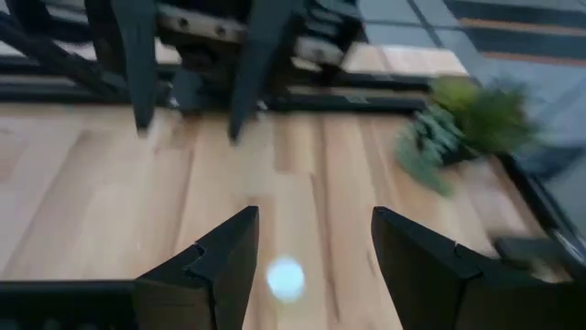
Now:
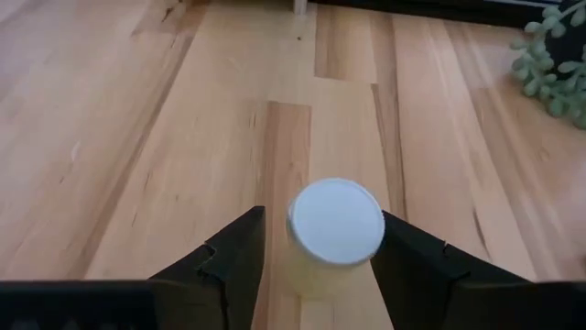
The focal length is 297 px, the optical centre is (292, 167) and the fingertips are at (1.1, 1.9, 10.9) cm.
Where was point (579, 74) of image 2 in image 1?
[435, 150]
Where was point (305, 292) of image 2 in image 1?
[278, 310]
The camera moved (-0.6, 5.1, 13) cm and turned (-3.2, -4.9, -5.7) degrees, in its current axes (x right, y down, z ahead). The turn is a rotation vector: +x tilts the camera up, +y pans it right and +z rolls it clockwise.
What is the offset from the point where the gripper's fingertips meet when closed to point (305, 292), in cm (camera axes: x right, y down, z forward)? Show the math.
In image 1: (278, 310)
Lens distortion: small, but the shift is too small to rely on once the turn is undone
Depth by eye ≈ 12.3 cm
Right of the camera = (x - centre x) · depth / focal length = (305 - 292) · 12.3 / 297 = 0.5 cm
Down from the camera = (y - centre y) · depth / focal length = (292 - 167) · 12.3 / 297 = 5.2 cm
Offset = (right, down, depth) - fingertips = (0.5, 5.2, 12.3) - (1.1, 1.9, 10.9) = (-0.6, 3.3, 1.4) cm
Between the fingers? no
